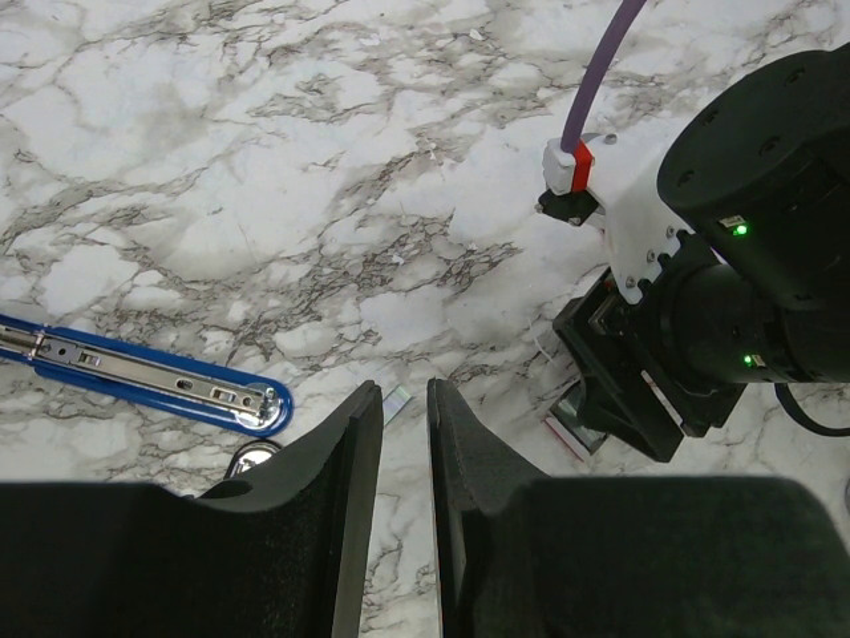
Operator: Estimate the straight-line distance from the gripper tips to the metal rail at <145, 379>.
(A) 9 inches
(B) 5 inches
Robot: (A) 9 inches
